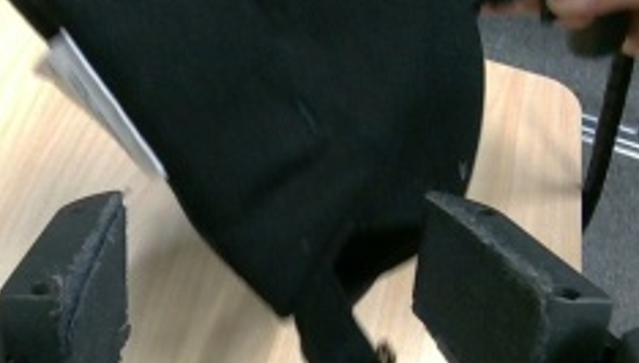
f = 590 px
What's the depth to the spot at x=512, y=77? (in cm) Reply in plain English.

The spot at x=512, y=77 lies at roughly 46.4cm from the camera.

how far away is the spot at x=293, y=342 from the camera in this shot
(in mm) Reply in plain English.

The z-distance from the camera to the spot at x=293, y=342 is 302mm.

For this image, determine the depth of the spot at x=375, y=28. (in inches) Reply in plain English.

The estimated depth of the spot at x=375, y=28 from the camera is 7.2in.

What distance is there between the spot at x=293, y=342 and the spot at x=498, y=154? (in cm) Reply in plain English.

The spot at x=498, y=154 lies at a distance from the spot at x=293, y=342 of about 19.7cm.

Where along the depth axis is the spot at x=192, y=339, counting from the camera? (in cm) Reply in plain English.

The spot at x=192, y=339 is at a depth of 29.0cm.

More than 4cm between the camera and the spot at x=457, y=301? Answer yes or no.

yes

